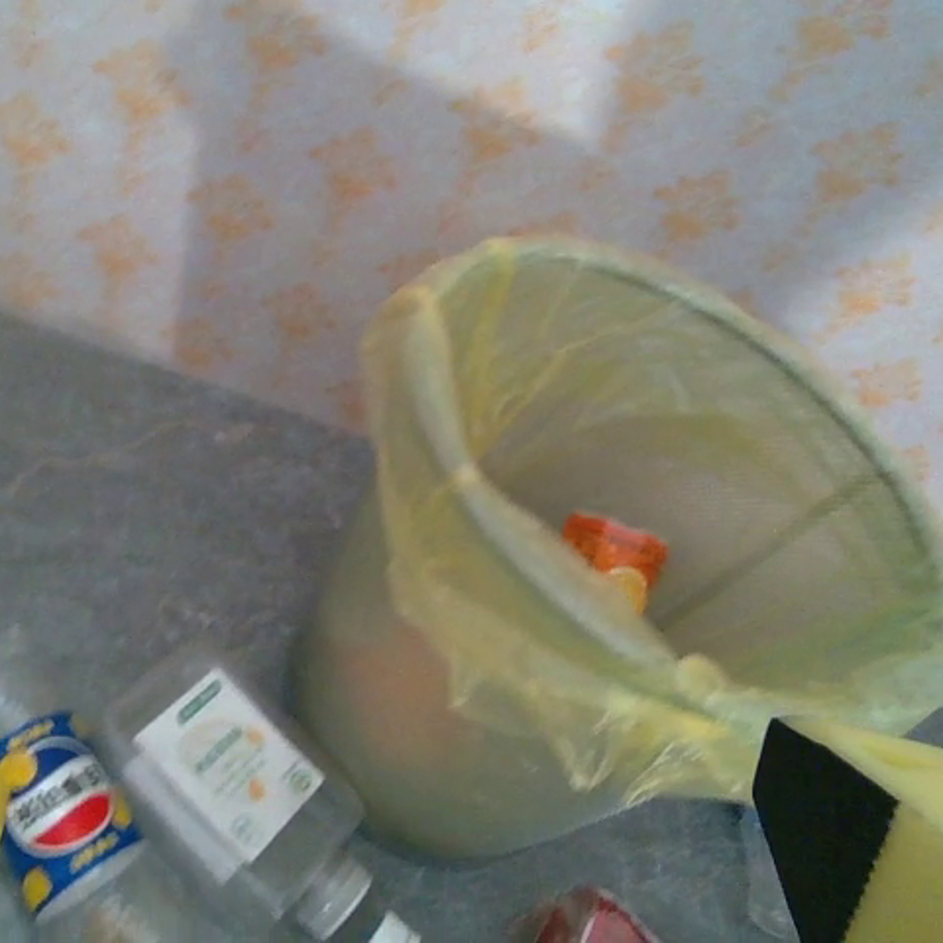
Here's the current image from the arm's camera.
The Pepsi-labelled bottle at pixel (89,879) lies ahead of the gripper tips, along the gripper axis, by 16.1 centimeters.
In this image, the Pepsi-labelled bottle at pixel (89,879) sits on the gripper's left.
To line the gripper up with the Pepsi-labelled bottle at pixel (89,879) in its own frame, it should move 12.9 centimeters left and 24.4 centimeters down.
